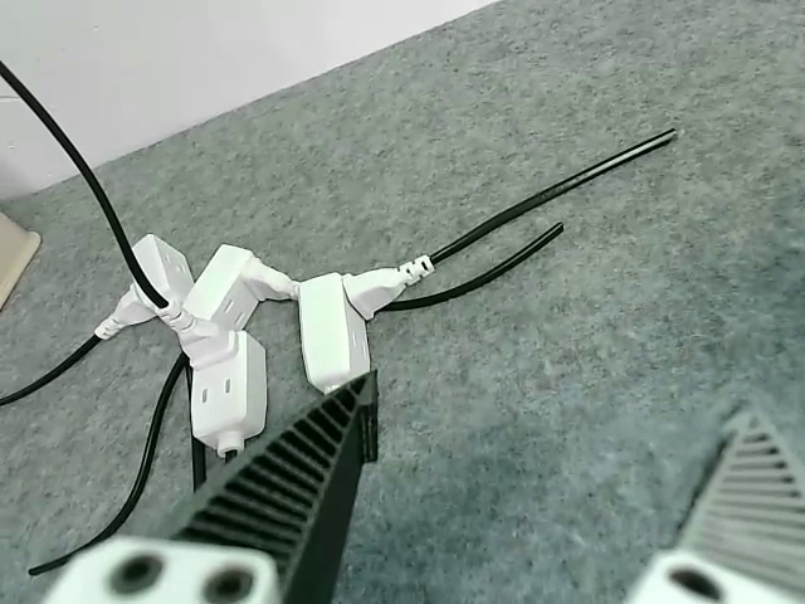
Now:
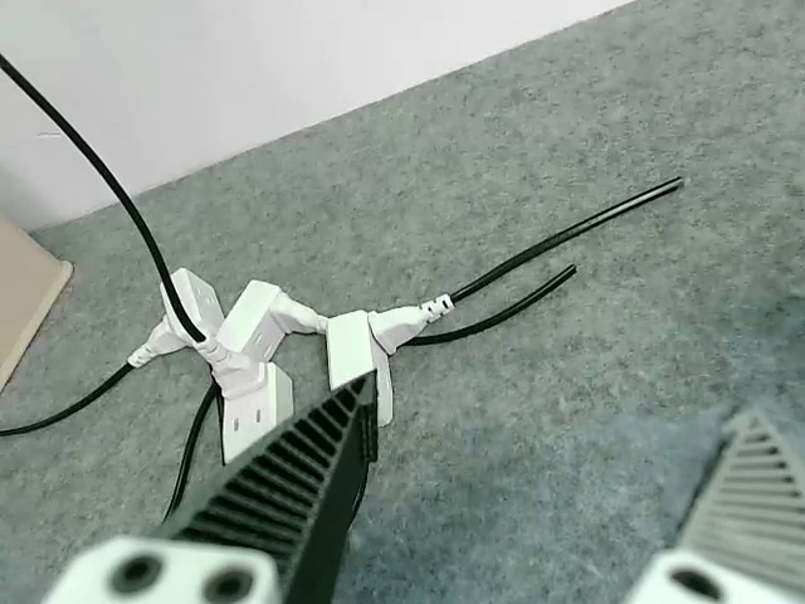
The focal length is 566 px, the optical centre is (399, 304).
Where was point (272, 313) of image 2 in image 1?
[244, 280]
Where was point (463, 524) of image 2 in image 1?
[442, 495]
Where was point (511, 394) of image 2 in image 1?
[494, 359]
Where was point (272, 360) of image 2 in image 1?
[245, 329]
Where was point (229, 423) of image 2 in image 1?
[197, 394]
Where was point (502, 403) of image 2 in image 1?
[485, 368]
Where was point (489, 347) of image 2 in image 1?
[472, 311]
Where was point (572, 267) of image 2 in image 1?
[559, 225]
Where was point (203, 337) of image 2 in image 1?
[165, 304]
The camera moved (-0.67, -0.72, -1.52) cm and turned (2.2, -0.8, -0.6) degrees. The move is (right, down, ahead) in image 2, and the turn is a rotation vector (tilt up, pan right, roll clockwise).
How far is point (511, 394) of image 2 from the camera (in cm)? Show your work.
Match in image 1: (494, 359)
Lens distortion: small
With the camera's turn undone = (494, 359) rotated by (-2.2, 0.8, 0.6) degrees = (502, 382)
Parallax in y = 382 - 394 = -12 px
Pixels from centre = 382 - 304 = 78 px
Depth = (focal length * move down - pixels from centre * move ahead) / parallax = (566 * (-0.72) - 78 * (-1.52)) / (-12) = (-407.52 - (-118.56)) / (-12) = -288.96 / (-12) = 24.1 cm
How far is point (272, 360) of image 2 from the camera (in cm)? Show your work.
Match in image 1: (245, 329)
Lens distortion: small
With the camera's turn undone = (245, 329) rotated by (-2.2, 0.8, 0.6) degrees = (253, 349)
Parallax in x = 253 - 272 = -19 px
Pixels from centre = 253 - 399 = -146 px
Depth = (focal length * move right - pixels from centre * move ahead) / parallax = (566 * (-0.67) - (-146) * (-1.52)) / (-19) = (-379.22 - 221.92) / (-19) = -601.14 / (-19) = 31.6 cm
